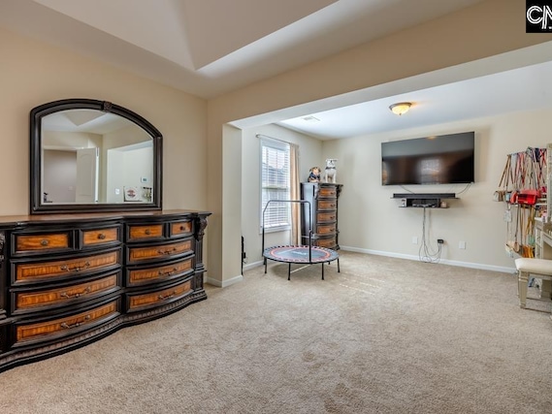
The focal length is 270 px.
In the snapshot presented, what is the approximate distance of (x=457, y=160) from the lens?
15.2 ft

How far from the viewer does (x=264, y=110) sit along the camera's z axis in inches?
119

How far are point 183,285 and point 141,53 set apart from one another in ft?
7.51

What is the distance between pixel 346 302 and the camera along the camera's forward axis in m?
3.04

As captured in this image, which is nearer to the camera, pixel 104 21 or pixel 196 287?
pixel 104 21

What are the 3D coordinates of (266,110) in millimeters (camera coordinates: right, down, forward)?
(-107, -1083, 3004)

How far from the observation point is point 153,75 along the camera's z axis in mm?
2915

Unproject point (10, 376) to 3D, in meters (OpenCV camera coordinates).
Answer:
(-1.71, 1.10, 1.75)

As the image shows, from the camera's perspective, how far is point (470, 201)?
4606 millimetres

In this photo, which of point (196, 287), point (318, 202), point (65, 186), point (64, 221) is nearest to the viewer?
point (64, 221)

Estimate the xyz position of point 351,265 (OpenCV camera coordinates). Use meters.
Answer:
(1.33, 1.02, 4.72)

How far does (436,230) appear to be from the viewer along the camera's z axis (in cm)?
496

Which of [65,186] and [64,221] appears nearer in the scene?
[64,221]

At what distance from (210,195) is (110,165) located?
1.24m

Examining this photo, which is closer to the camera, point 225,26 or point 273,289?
point 225,26

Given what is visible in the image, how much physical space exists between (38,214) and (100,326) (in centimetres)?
107

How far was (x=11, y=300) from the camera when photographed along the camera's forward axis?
1.84 meters

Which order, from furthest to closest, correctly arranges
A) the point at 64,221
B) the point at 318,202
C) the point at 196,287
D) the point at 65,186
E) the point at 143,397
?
the point at 318,202, the point at 196,287, the point at 65,186, the point at 64,221, the point at 143,397

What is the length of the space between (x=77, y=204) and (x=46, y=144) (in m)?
0.55

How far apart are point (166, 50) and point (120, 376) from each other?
2.63m

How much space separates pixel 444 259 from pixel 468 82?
3082 mm

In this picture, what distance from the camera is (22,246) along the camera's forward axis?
1879mm

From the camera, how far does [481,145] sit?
448 cm
